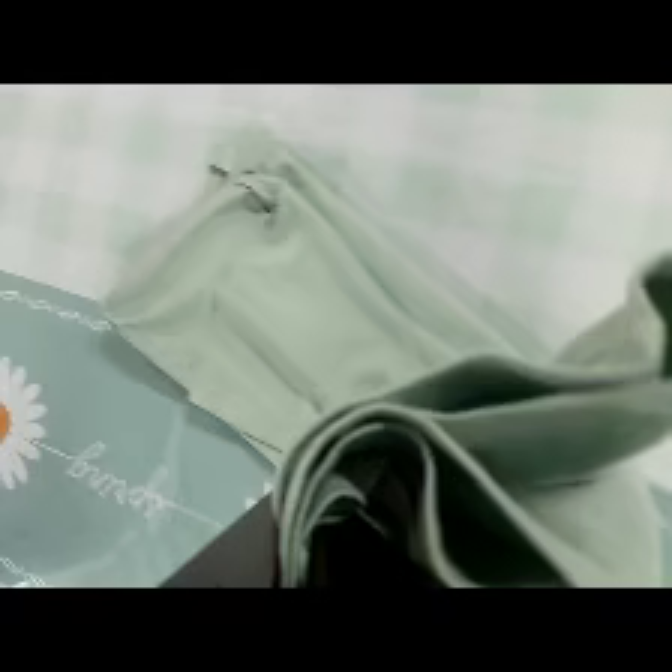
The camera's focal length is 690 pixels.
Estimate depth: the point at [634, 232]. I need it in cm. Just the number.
41.1
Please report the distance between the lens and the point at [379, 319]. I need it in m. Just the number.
0.477
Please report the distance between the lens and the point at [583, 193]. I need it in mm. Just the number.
423
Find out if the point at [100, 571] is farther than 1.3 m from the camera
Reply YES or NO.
NO.
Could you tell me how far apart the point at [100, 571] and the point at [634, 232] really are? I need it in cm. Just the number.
47.2
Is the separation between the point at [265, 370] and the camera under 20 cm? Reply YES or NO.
NO.
